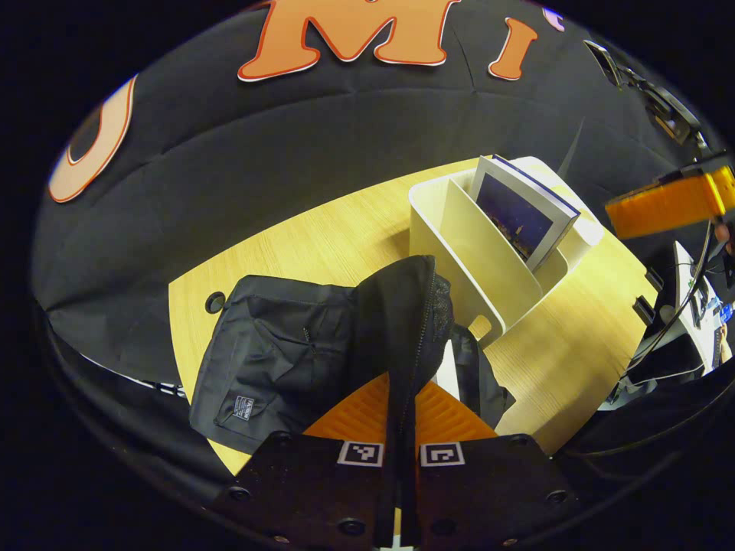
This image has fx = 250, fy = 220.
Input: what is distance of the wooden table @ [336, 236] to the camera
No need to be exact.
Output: 53 centimetres.
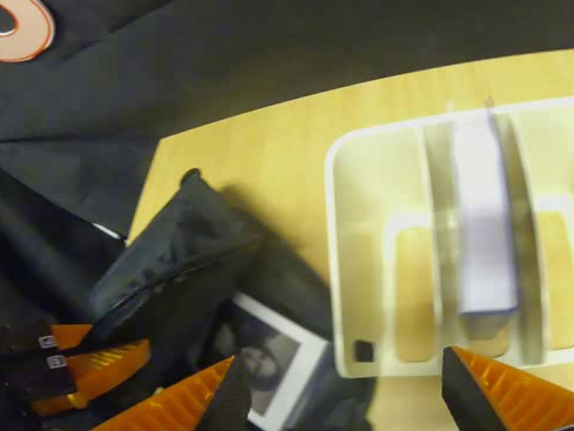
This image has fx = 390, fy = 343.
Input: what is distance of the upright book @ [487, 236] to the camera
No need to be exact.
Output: 19 centimetres.
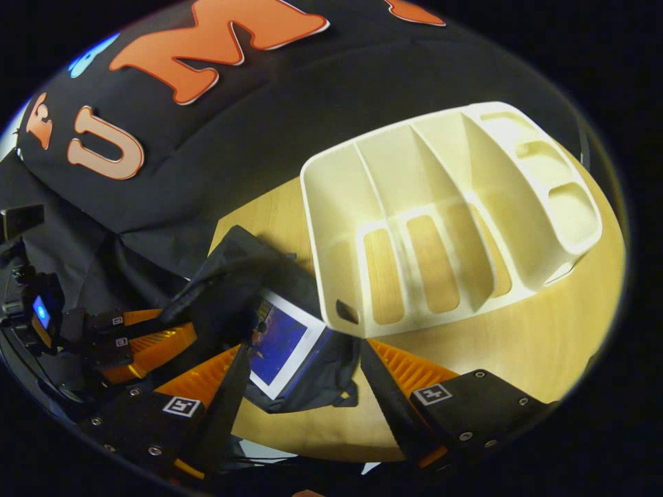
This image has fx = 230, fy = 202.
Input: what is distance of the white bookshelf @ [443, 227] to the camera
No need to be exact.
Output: 33 centimetres.
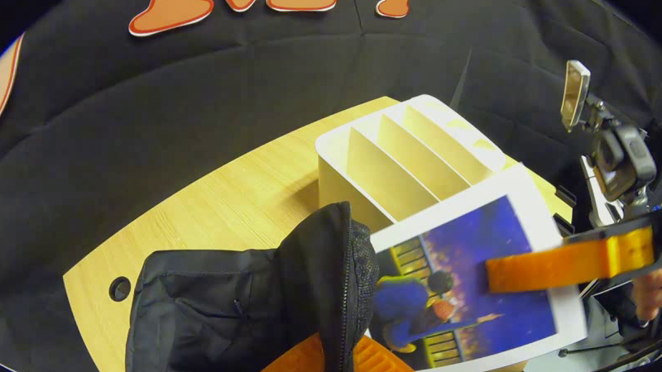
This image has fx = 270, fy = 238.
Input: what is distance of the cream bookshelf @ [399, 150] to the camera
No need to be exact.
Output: 47 centimetres.
